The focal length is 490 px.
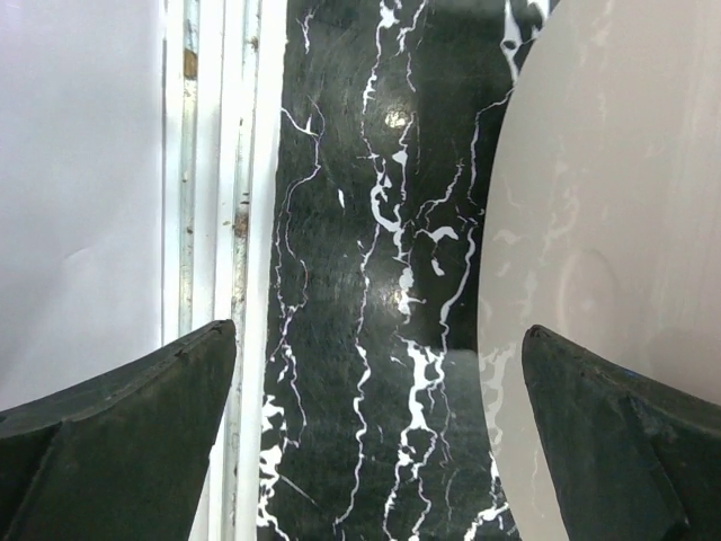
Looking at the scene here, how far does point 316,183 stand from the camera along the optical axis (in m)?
0.268

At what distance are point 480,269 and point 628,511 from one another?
0.189 metres

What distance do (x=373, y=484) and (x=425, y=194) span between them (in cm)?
19.5

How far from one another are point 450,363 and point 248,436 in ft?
0.449

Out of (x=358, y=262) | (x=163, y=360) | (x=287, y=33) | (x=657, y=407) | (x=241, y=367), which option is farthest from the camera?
(x=241, y=367)

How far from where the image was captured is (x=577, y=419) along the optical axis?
0.349 feet

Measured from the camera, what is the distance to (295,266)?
0.919 ft

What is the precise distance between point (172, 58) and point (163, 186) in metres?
0.076

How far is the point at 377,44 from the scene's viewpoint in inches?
9.88

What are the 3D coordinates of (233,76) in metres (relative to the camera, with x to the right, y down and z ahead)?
(-0.071, -0.109, 0.276)

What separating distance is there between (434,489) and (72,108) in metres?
0.327

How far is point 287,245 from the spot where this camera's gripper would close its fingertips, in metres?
0.139

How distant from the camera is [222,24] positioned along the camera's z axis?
0.914 ft

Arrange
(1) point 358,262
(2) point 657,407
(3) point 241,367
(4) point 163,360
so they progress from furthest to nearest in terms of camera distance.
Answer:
1. (3) point 241,367
2. (1) point 358,262
3. (4) point 163,360
4. (2) point 657,407

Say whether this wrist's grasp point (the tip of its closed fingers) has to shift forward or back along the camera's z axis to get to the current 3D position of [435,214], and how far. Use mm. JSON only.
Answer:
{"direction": "forward", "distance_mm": 128}

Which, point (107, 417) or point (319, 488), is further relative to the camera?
point (319, 488)

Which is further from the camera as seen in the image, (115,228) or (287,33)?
(115,228)

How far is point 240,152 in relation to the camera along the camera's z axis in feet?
0.917

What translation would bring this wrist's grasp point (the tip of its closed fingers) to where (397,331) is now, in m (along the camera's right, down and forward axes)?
(0.018, 0.018, 0.147)

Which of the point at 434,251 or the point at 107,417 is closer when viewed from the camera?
the point at 107,417

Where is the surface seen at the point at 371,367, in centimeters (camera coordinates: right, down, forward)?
(0.7, 6.0, 30.1)

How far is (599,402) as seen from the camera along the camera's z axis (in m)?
0.095

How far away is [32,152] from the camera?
0.940 ft

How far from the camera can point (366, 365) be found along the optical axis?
0.301 m

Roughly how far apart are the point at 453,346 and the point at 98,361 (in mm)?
232

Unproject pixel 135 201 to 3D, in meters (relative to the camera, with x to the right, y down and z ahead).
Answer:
(-0.138, -0.043, 0.306)

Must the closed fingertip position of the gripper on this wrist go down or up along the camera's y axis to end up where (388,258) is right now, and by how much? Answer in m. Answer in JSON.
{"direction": "up", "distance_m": 0.026}
